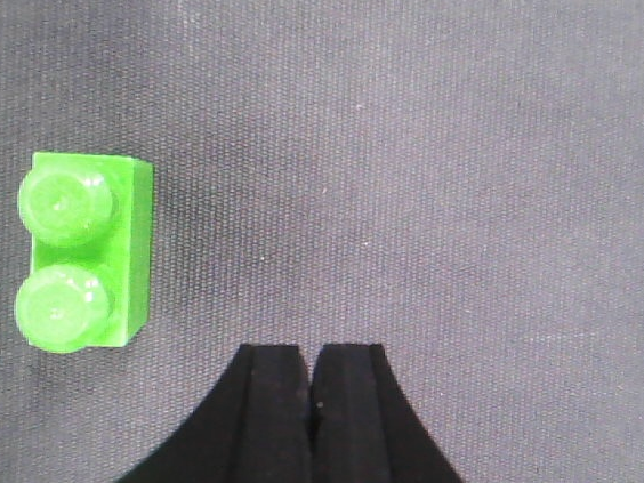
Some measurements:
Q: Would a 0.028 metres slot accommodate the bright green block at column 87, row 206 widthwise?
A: nope
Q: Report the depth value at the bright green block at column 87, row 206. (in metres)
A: approximately 0.174 metres
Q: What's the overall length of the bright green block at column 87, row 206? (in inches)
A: approximately 2.4 inches
